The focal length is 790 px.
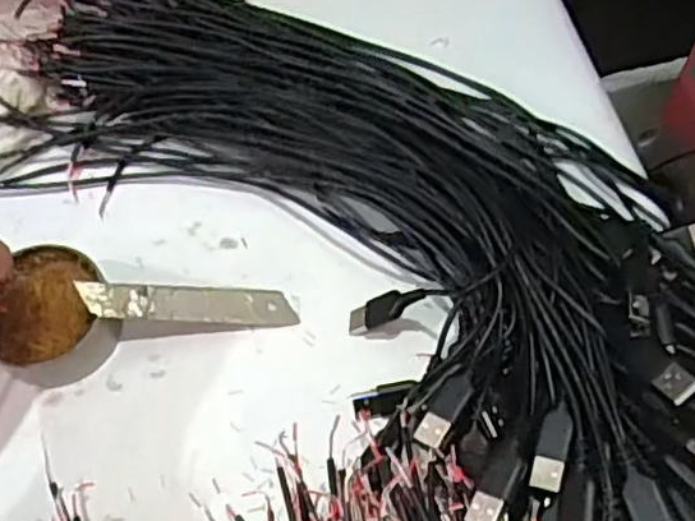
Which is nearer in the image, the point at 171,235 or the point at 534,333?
the point at 534,333

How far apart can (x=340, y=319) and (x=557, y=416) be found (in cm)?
12.3

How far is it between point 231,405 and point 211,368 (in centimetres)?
2.2

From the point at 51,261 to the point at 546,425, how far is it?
249 mm

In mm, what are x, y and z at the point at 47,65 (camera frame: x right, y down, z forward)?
(-166, -107, 456)

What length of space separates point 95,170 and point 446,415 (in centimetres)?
24.3

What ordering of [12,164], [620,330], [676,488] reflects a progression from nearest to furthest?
1. [676,488]
2. [620,330]
3. [12,164]

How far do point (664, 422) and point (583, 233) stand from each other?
0.10 metres

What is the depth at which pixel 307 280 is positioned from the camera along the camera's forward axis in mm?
407

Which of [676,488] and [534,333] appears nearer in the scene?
[676,488]

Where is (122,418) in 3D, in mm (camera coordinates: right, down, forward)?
(-108, 76, 377)

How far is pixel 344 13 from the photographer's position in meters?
0.49

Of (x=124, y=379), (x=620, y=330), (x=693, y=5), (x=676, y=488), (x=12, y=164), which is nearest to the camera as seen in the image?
(x=676, y=488)

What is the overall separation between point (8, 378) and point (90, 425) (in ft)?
0.16

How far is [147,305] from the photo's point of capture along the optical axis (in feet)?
1.25

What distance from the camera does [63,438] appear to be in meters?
0.37

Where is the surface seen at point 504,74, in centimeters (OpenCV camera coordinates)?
(9.1, -10.6, 46.6)

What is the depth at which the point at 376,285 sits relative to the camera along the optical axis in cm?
40.2

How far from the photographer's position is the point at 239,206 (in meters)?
0.43

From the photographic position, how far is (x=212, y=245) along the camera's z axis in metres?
0.42

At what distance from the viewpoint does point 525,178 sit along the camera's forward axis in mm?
400

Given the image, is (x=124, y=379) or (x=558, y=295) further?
(x=124, y=379)

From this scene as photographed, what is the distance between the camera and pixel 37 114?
1.486ft
